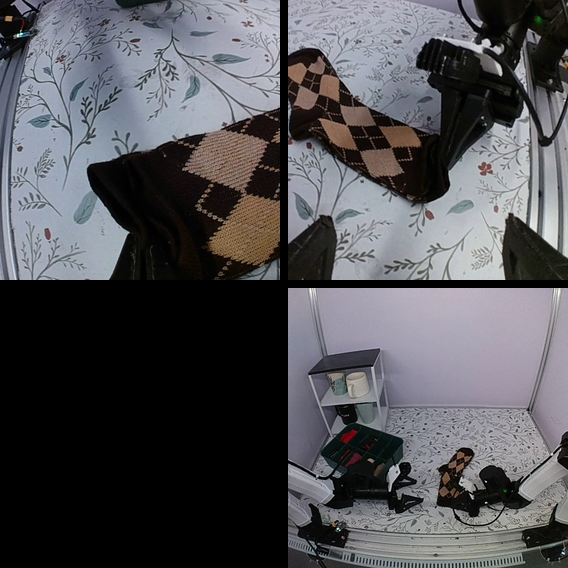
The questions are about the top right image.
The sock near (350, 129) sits 6.9in from the gripper's fingertips.
